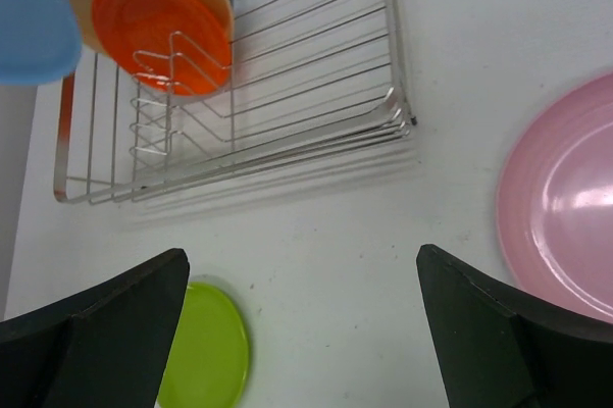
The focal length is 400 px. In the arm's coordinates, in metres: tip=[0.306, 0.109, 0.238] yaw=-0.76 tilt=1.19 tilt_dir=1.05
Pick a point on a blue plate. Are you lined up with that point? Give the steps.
Blue plate: pixel (34, 36)
Going straight down, the gripper lands at: (445, 281)
Offset right in the image ≈ -0.221 m
Offset up in the image ≈ 0.172 m
Image right, in the arm's axes = (cos(yaw), sin(yaw)) = (cos(-0.76), sin(-0.76)) = (0.725, -0.689)
Image up, in the arm's axes = (-sin(yaw), cos(yaw)) = (0.689, 0.725)
Move = offset right × image right + offset up × image up = -0.221 × (0.725, -0.689) + 0.172 × (0.689, 0.725) = (-0.042, 0.277) m
New position = tip + move = (0.306, 0.109) + (-0.042, 0.277) = (0.264, 0.386) m
Length of the move = √((-0.042)² + 0.277²) = 0.280 m
Lined up (within 0.02 m)? 0.280 ≥ 0.02, so no
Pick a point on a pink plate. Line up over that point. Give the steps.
Pink plate: pixel (569, 192)
Going straight down, the gripper lands at: (445, 281)
Offset right in the image ≈ 0.096 m
Offset up in the image ≈ 0.059 m
Image right, in the arm's axes = (cos(yaw), sin(yaw)) = (cos(-0.76), sin(-0.76)) = (0.725, -0.689)
Image up, in the arm's axes = (-sin(yaw), cos(yaw)) = (0.689, 0.725)
Move = offset right × image right + offset up × image up = 0.096 × (0.725, -0.689) + 0.059 × (0.689, 0.725) = (0.110, -0.023) m
New position = tip + move = (0.306, 0.109) + (0.110, -0.023) = (0.416, 0.086) m
Length of the move = √(0.110² + (-0.023)²) = 0.112 m
Already lined up (within 0.02 m)? 0.112 ≥ 0.02, so no
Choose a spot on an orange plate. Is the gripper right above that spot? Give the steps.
Orange plate: pixel (138, 10)
Going straight down, the gripper lands at: (445, 281)
Offset right in the image ≈ -0.265 m
Offset up in the image ≈ 0.288 m
Image right, in the arm's axes = (cos(yaw), sin(yaw)) = (cos(-0.76), sin(-0.76)) = (0.725, -0.689)
Image up, in the arm's axes = (-sin(yaw), cos(yaw)) = (0.689, 0.725)
Move = offset right × image right + offset up × image up = -0.265 × (0.725, -0.689) + 0.288 × (0.689, 0.725) = (0.006, 0.391) m
New position = tip + move = (0.306, 0.109) + (0.006, 0.391) = (0.312, 0.500) m
Length of the move = √(0.006² + 0.391²) = 0.391 m
Lined up (within 0.02 m)? 0.391 ≥ 0.02, so no
